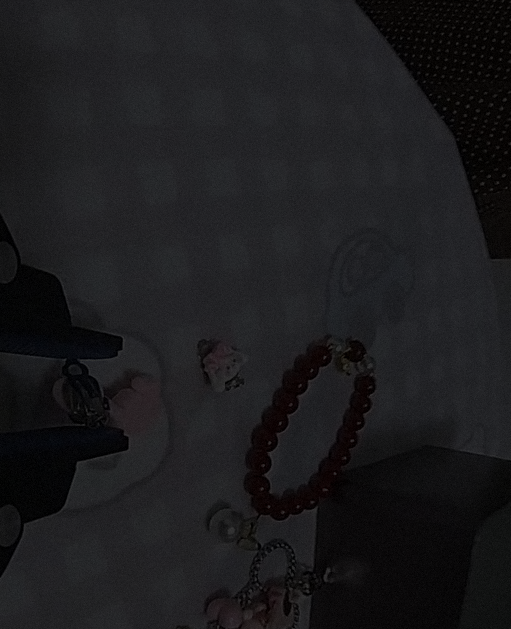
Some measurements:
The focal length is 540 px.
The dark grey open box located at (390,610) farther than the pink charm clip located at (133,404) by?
2.6cm.

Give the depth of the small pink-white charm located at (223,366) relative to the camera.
15.8cm.

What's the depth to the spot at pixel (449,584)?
15.2cm.

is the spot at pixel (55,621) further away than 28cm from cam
No.

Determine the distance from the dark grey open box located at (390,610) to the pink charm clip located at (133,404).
11.9cm.

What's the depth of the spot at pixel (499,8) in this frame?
51.4cm.

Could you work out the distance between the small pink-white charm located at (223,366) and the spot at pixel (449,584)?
10.3cm.

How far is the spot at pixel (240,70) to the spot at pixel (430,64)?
50.3cm.

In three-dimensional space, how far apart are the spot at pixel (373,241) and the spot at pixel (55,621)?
18.1cm.

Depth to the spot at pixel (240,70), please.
16.9cm.

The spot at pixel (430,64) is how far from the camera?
56.9cm.

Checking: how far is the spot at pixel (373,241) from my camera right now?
21.7cm.

